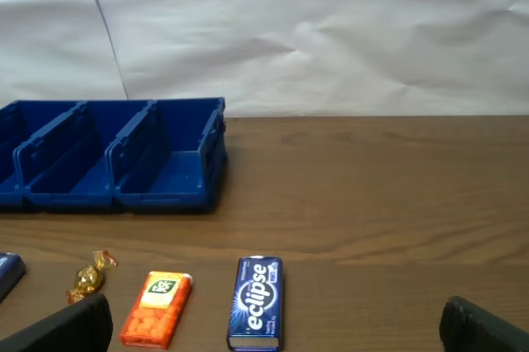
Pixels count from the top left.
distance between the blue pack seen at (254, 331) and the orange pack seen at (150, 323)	8.2 centimeters.
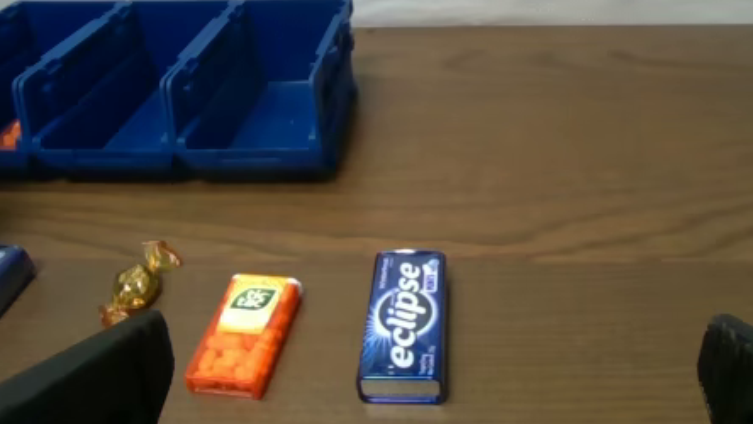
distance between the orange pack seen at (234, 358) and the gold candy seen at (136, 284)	8.8 centimeters.
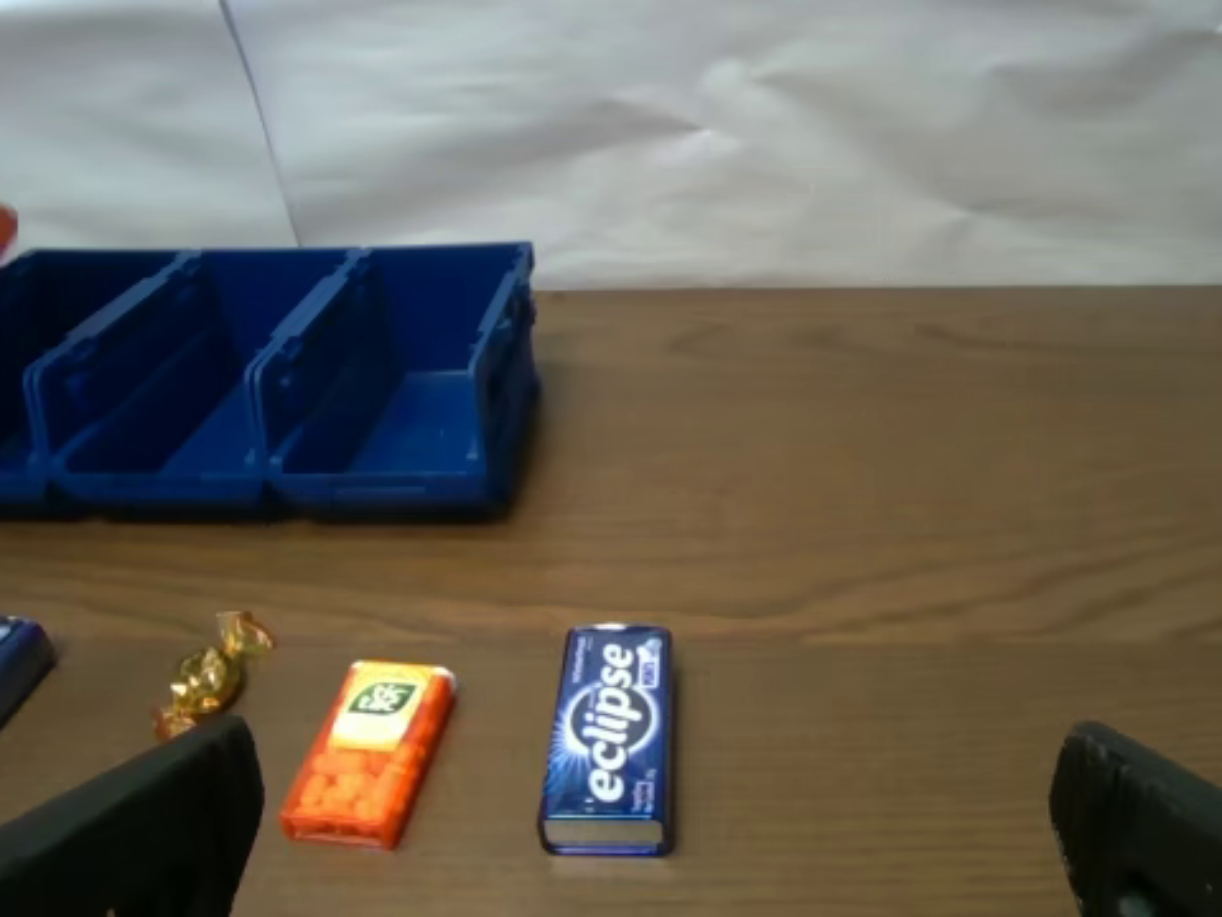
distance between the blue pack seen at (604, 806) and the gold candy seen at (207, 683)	16.3 centimeters.
